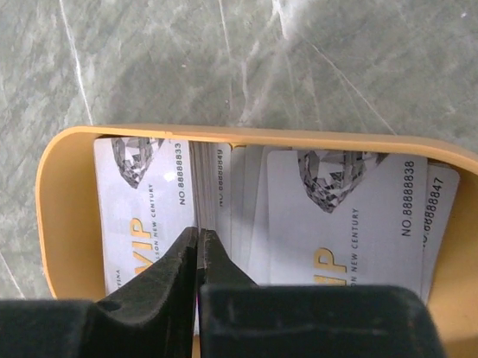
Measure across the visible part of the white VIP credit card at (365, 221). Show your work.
Actual size: about 5.3 cm
Edge pixels: (269, 217), (423, 224)
Apparent size = sqrt((423 - 269)^2 + (224 - 217)^2) = 154 px
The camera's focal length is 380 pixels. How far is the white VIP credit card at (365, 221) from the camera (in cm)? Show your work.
Distance = focal length * actual size / apparent size = 380 * 5.3 / 154 = 13.1 cm
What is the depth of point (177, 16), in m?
0.166
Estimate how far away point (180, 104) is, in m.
0.174
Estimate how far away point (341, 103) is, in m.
0.136
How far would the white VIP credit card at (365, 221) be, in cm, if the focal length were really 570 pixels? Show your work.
Distance = focal length * actual size / apparent size = 570 * 5.3 / 154 = 19.6 cm
